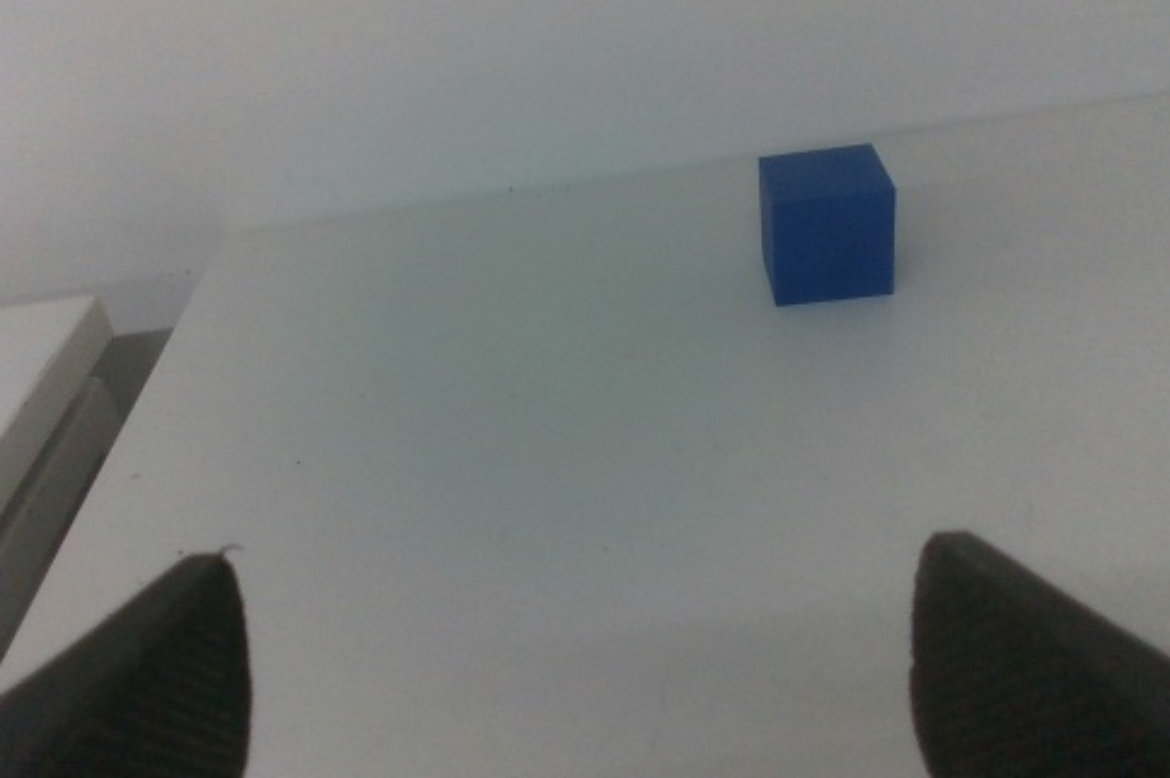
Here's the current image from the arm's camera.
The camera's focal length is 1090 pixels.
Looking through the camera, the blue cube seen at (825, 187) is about 446mm away.
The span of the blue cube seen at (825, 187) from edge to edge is 51mm.
